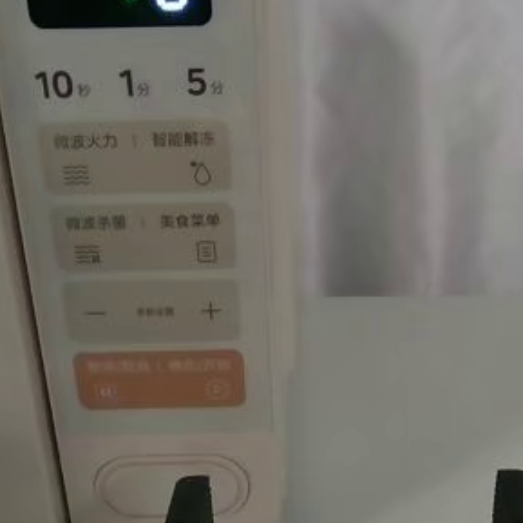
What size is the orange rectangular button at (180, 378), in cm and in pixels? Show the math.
Actual size: about 5.8 cm
Opposite edges: (77, 381), (243, 377)
Size in pixels = sqrt((243 - 77)^2 + (381 - 377)^2) = 166 px
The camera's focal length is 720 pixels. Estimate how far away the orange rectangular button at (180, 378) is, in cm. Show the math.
Depth = focal length * actual size / size in pixels = 720 * 5.8 / 166 = 25.2 cm
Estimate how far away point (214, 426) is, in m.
0.259
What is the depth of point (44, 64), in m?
0.210
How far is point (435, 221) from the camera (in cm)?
59.2
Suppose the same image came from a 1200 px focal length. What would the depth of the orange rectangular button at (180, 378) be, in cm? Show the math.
Depth = focal length * actual size / size in pixels = 1200 * 5.8 / 166 = 41.9 cm
